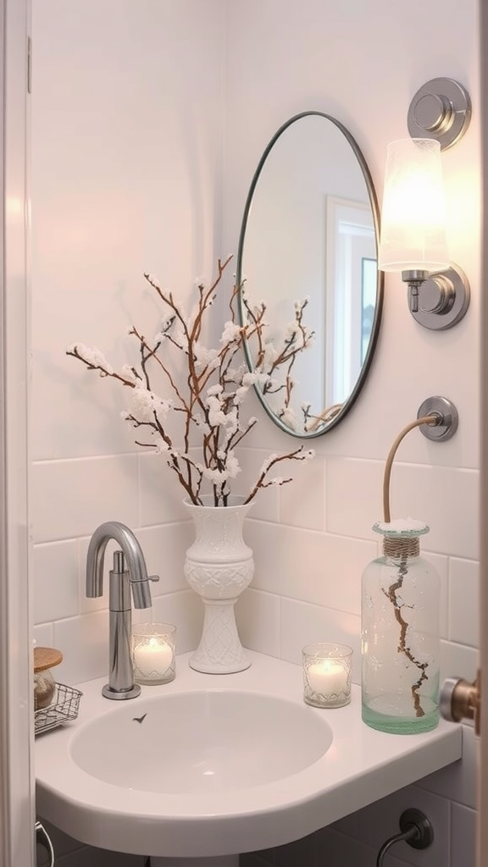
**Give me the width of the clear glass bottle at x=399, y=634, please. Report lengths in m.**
about 0.09 metres

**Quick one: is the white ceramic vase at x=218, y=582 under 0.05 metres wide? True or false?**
false

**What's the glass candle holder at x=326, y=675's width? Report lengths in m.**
about 0.06 metres

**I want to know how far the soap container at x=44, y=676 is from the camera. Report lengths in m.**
about 1.56 metres

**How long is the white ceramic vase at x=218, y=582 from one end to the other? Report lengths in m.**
about 0.24 metres

